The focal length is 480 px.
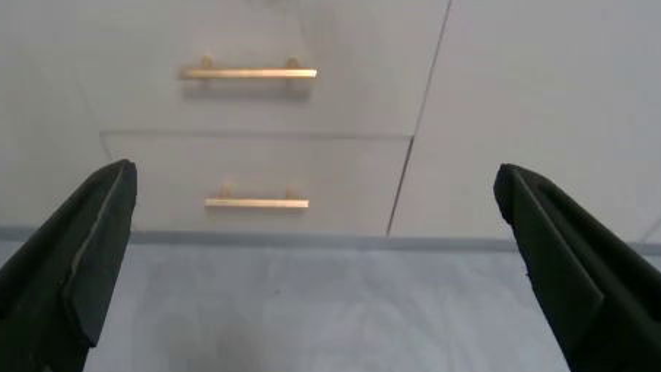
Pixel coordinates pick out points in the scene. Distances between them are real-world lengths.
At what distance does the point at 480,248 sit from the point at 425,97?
418 millimetres

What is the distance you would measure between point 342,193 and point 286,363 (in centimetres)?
27.5

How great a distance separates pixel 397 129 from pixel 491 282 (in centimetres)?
39.6

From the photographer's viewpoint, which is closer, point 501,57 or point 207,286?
point 501,57

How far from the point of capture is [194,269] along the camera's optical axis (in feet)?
2.641

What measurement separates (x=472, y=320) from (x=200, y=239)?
47.7cm

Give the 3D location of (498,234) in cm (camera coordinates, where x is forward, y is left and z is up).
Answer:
(78.5, -26.4, -7.7)

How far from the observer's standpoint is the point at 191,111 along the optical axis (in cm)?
56.1

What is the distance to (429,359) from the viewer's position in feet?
2.456

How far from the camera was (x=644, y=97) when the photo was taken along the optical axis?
0.593 metres

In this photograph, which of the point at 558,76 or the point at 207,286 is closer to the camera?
the point at 558,76

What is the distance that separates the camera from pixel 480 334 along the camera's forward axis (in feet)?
2.573

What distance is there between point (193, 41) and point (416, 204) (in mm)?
392

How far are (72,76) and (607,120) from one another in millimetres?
641

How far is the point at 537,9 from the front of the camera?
494mm

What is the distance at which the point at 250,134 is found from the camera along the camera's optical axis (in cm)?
59.5

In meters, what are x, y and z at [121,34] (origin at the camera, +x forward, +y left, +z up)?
(0.479, 0.218, 0.159)

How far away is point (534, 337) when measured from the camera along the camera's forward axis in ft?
2.593

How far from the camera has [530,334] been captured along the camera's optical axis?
0.793 meters

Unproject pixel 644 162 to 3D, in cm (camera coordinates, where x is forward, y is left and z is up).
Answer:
(68.4, -42.2, 3.2)

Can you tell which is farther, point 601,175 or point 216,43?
point 601,175
